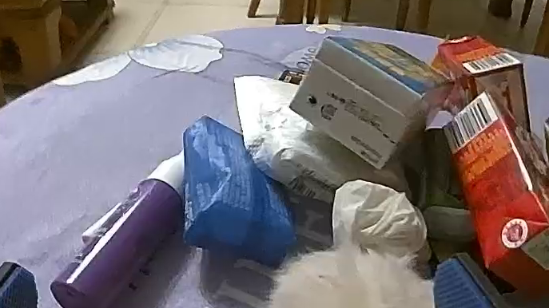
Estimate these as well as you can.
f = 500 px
[request] From the camera's view, is the claim 'the blue packet near (x=236, y=193) is not left of the purple tube' mistaken?
[reply] no
[request] To help a person at the camera spot the blue packet near (x=236, y=193), should I tell them it's right or left of the purple tube?
[reply] right
